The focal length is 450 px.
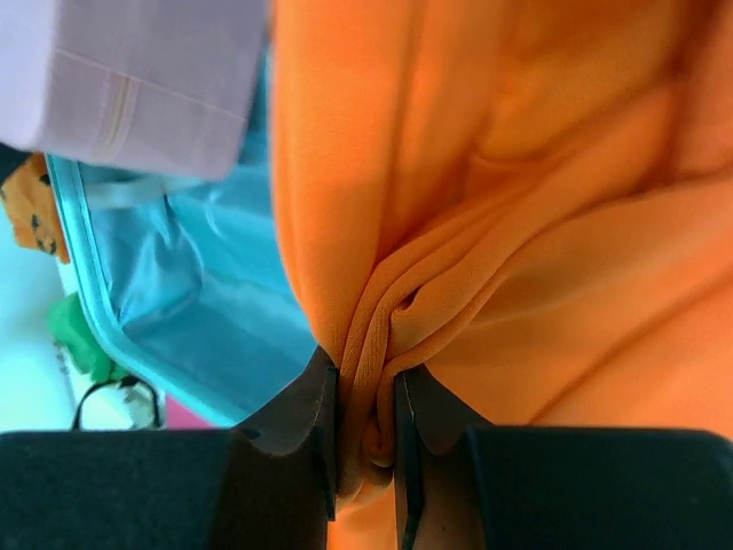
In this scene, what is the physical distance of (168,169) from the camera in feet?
1.047

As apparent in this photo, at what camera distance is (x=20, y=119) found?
246 millimetres

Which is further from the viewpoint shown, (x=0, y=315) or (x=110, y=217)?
(x=0, y=315)

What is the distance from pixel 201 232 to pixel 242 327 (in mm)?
107

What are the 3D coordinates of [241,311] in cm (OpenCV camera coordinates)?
(-14.2, 3.2, 48.0)

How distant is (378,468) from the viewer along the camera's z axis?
115 mm

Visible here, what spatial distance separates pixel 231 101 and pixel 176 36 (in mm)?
57

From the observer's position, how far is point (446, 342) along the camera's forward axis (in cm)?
11.7

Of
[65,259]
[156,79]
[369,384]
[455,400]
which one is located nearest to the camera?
[455,400]

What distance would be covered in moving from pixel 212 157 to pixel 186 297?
204 millimetres

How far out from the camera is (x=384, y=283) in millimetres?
115

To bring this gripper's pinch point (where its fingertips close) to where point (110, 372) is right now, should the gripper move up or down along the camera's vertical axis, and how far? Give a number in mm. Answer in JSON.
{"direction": "down", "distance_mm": 126}

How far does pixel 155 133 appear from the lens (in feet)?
0.978

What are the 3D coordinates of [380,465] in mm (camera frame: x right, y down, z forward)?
(2, 46, 113)

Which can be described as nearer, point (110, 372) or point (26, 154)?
point (26, 154)

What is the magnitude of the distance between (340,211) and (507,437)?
0.312 ft

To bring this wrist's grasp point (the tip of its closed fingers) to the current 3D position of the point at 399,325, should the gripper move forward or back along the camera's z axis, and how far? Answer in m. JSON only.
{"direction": "back", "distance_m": 0.039}

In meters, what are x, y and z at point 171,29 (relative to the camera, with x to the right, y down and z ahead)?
(-0.127, -0.156, 0.277)

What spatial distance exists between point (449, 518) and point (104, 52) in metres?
0.302

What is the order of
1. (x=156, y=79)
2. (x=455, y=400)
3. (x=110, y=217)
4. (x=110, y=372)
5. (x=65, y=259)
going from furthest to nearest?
(x=110, y=372) > (x=65, y=259) > (x=110, y=217) > (x=156, y=79) > (x=455, y=400)

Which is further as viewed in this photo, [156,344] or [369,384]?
[156,344]

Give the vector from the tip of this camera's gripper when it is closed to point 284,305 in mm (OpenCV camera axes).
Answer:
(-86, 3, 296)

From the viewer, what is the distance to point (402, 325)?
110 millimetres

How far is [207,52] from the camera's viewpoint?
300 millimetres

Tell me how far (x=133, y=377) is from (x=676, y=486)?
79.4 centimetres

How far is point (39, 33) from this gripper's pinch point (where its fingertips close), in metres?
0.242

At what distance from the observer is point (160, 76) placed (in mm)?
285
